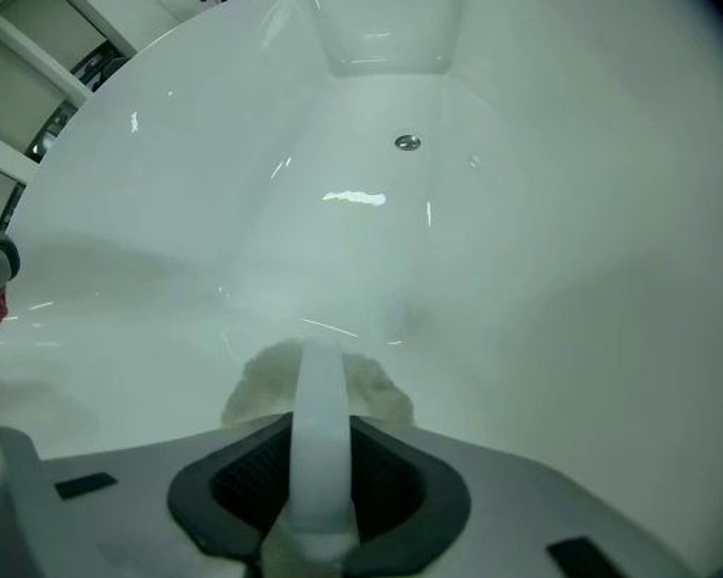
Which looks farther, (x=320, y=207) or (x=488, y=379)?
(x=320, y=207)

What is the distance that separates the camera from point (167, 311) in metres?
0.329

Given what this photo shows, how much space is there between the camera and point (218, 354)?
0.373 m

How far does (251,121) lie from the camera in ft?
1.505

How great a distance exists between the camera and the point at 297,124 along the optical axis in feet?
2.009

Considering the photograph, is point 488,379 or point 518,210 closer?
point 488,379

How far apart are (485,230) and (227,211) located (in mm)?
573

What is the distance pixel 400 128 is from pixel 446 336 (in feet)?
1.817

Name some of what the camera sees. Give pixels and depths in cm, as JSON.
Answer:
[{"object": "small metal drain", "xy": [406, 142], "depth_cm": 52.1}]

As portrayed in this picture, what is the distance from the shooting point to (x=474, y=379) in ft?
1.087

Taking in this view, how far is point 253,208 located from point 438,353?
53.4 cm

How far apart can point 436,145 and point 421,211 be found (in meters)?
0.222

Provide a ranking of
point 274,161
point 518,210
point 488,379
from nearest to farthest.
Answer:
point 488,379, point 518,210, point 274,161

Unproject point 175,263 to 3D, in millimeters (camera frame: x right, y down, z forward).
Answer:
(-386, -64, 359)

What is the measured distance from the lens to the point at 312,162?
542 mm

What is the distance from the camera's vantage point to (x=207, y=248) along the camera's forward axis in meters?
0.421

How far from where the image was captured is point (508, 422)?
29.6 cm

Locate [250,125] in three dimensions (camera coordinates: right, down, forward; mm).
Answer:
(-273, -440, 458)
